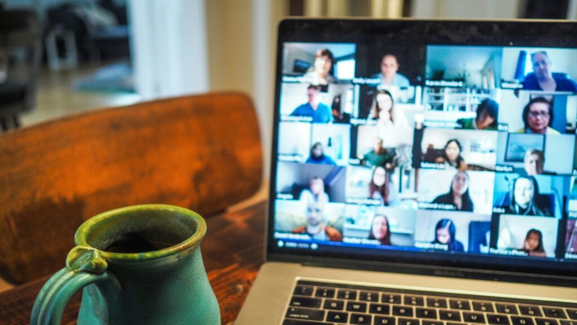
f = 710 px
Of the surface at 365,142 and the mug rim, the camera is farther from the surface at 365,142.
The surface at 522,147 appears at a camera distance of 58 cm.
The 3D distance between the surface at 365,142 and the mug rim at 145,254 comes to 23 cm.
The camera sees the surface at 506,121 at a depth of 58 cm.
The surface at 337,238 is at a depth of 61 cm.
